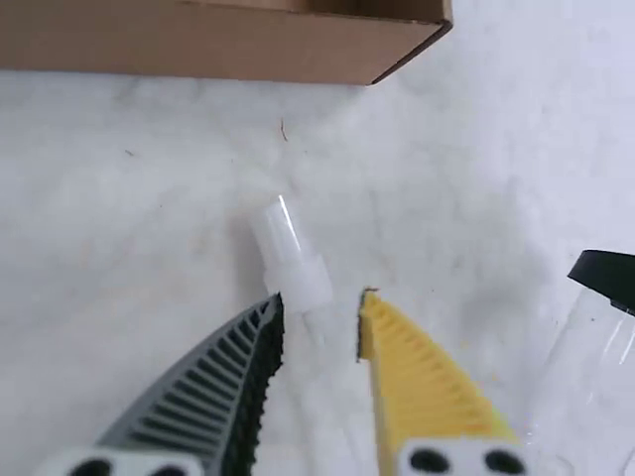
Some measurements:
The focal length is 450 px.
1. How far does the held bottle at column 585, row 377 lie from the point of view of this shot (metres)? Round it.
0.23 m.
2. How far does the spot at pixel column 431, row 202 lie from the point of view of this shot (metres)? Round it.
0.22 m.
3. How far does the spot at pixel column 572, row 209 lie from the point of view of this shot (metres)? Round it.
0.26 m.
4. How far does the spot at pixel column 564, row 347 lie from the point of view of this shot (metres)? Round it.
0.24 m.
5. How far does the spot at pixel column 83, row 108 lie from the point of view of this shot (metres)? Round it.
0.16 m.
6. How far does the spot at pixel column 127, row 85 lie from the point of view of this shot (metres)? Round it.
0.17 m.
